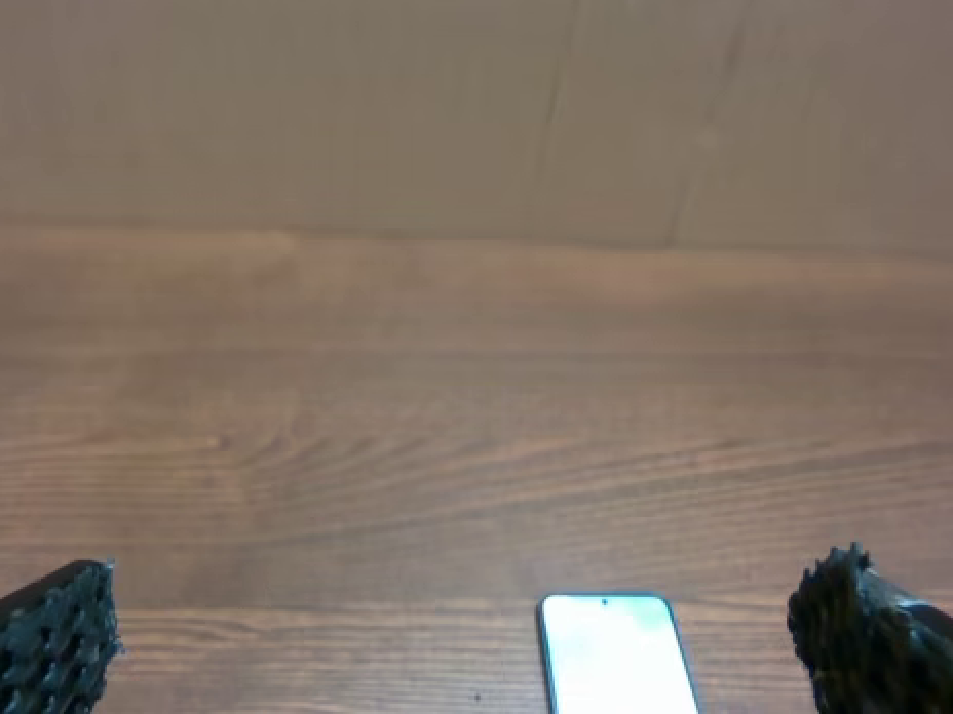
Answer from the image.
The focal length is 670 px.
**would 100 millimetres of forward travel leave the gripper short of the phone located at 611,647**
Yes.

**Side offset from my fingertips to the phone located at 611,647, in mm? Roughly is fine. Use a full sentence.**
The left/right displacement of the phone located at 611,647 relative to the tool tip is 93 millimetres right.

**In the tool frame, what's the up-or-down component of the offset to the phone located at 611,647 from the tool axis, in mm? Roughly is fine. Use a full sentence.**
The gripper's vertical error to the phone located at 611,647, expressed in its own frame, is 221 millimetres down.

